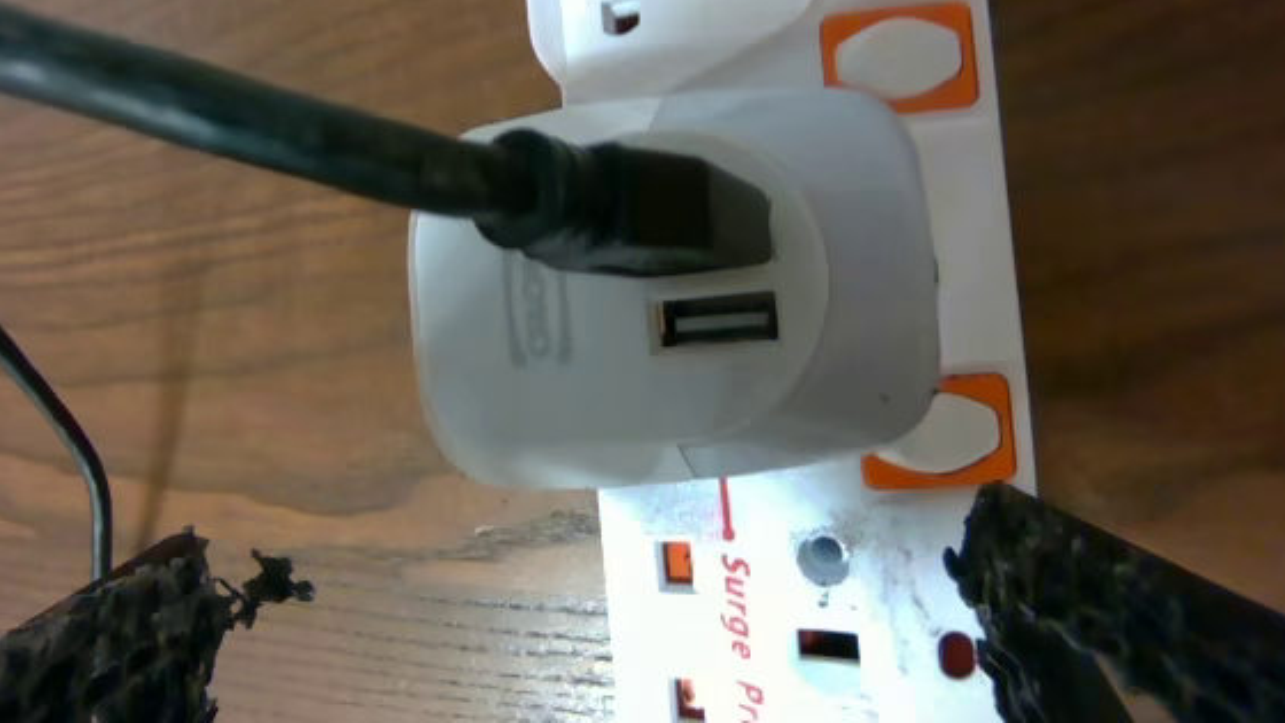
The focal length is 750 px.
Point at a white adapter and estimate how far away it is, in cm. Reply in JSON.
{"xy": [604, 379], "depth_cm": 9.0}
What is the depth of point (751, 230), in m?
0.073
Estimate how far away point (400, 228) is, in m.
0.175
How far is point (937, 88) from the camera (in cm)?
10.7
